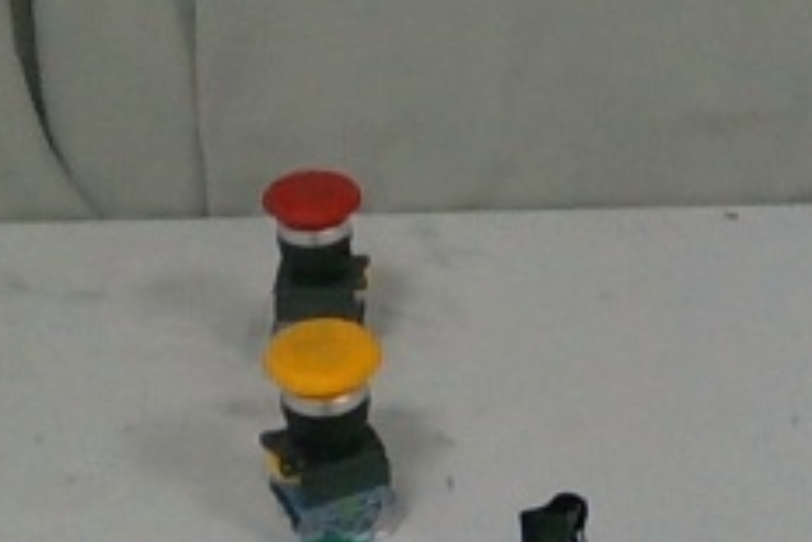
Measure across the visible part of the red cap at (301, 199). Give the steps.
Actual size ~ 3.6 cm
Opposite edges: (264, 199), (358, 199)
Size in pixels = 358 - 264 = 94 px
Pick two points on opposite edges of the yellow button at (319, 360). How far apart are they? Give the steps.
Actual size ~ 3.7 cm
Opposite edges: (264, 360), (379, 360)
Size in pixels = 379 - 264 = 115 px
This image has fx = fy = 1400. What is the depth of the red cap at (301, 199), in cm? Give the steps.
Distance from the camera = focal length * actual size / size in pixels = 1400 * 3.6 / 94 = 53.6 cm
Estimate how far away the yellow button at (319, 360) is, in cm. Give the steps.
Distance from the camera = focal length * actual size / size in pixels = 1400 * 3.7 / 115 = 45.0 cm
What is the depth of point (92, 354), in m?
0.582
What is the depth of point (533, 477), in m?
0.509
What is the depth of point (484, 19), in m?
0.602
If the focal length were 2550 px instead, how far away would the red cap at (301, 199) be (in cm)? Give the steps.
Distance from the camera = focal length * actual size / size in pixels = 2550 * 3.6 / 94 = 97.7 cm
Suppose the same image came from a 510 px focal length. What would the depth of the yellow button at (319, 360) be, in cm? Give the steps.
Distance from the camera = focal length * actual size / size in pixels = 510 * 3.7 / 115 = 16.4 cm
